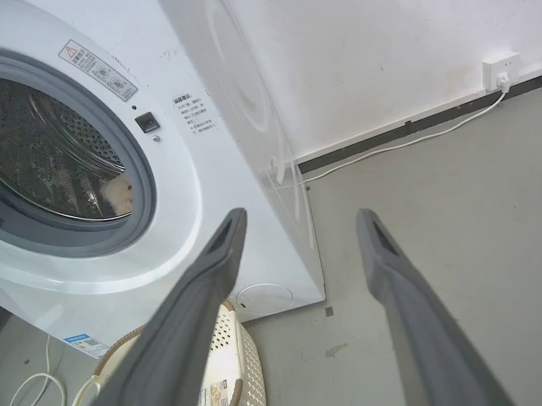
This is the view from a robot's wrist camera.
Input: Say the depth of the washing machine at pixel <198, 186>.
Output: That's 395 millimeters.
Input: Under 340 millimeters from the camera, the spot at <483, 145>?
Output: No
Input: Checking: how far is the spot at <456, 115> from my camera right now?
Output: I'd estimate 853 millimeters.
